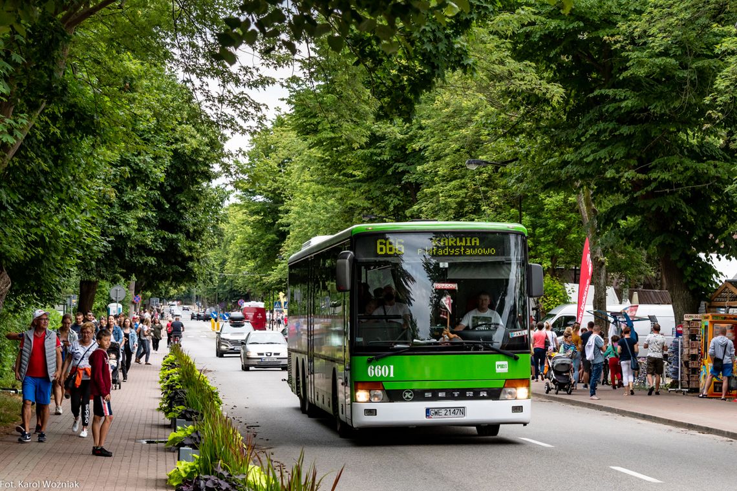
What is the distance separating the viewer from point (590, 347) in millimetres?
25547

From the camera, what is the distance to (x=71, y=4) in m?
12.5

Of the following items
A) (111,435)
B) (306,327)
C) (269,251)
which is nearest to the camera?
(111,435)

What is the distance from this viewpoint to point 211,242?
146 feet

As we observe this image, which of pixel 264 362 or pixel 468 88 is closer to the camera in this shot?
pixel 468 88

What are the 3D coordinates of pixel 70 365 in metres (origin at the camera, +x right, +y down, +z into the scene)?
(-4.75, 1.92, 15.96)

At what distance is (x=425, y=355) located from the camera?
45.8ft

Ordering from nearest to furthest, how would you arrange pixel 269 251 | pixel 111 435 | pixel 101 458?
pixel 101 458
pixel 111 435
pixel 269 251

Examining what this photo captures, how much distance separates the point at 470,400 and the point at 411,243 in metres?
2.38

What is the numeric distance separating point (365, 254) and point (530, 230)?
32.2 meters

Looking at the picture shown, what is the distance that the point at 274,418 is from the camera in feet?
64.3

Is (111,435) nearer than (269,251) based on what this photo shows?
Yes

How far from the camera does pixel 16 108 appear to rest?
12930mm

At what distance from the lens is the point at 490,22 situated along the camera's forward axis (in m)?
17.7

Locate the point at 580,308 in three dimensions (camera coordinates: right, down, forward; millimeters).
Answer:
(6602, 1960, 31094)

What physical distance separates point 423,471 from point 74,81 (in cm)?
689

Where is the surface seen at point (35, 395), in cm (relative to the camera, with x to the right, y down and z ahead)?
(-481, 216, 1443)

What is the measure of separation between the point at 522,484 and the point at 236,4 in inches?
300

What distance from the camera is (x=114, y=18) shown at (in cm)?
1552

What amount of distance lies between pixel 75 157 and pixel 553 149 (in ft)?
52.7

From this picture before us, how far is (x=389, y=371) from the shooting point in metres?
13.9

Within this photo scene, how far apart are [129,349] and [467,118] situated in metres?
14.7

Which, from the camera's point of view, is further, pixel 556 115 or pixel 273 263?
pixel 273 263
